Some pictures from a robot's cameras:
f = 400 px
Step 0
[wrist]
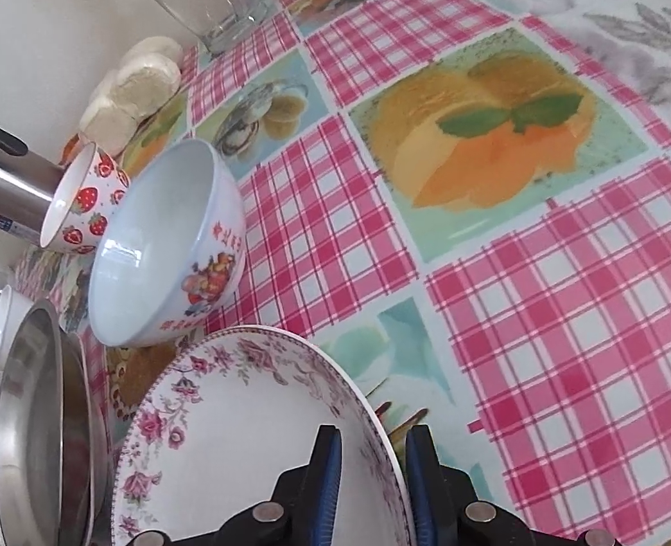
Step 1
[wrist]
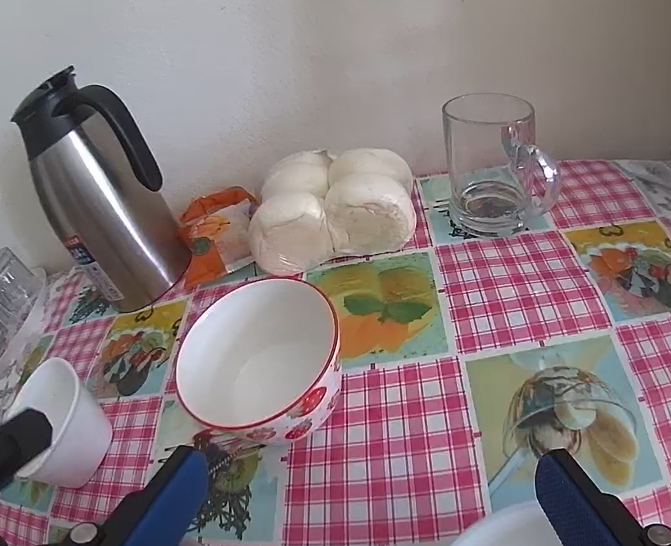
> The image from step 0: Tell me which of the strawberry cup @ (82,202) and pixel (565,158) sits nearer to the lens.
Pixel (565,158)
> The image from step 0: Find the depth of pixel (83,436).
18.8 cm
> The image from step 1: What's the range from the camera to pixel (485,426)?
21.8 cm
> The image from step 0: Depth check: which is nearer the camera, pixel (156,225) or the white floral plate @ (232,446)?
The white floral plate @ (232,446)
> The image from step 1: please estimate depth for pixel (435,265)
33.5 cm
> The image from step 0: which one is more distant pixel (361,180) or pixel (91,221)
Pixel (91,221)
